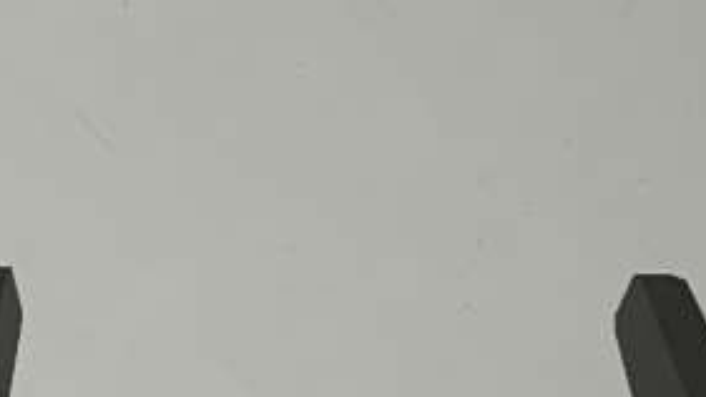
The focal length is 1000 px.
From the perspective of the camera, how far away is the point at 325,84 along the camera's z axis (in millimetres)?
222

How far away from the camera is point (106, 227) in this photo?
0.843 ft

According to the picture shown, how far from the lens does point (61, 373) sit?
31.0 centimetres

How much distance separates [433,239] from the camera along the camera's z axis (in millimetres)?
264
